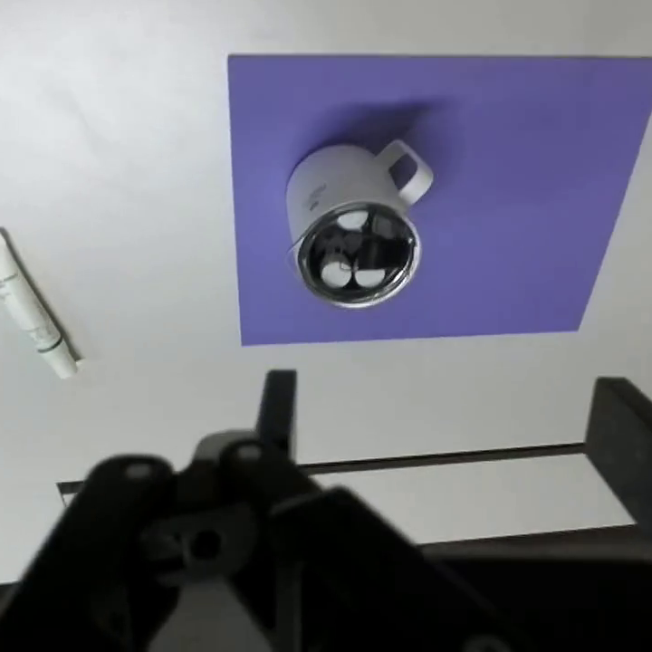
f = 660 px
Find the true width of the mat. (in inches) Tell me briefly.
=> Looks like 12.9in.
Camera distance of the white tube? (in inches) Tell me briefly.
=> Roughly 21.0in from the viewpoint.
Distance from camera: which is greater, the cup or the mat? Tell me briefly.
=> My answer is the mat.
